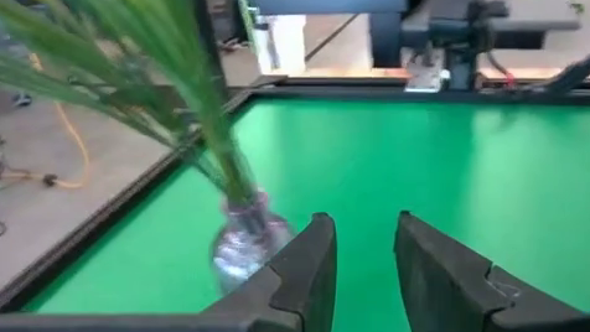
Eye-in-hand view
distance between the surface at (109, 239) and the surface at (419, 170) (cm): 36.0
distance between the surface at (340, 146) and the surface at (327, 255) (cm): 47.8
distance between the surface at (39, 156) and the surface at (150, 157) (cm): 79.3
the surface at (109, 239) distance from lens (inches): 17.9
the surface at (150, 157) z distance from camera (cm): 245.5
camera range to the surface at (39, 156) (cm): 267.2
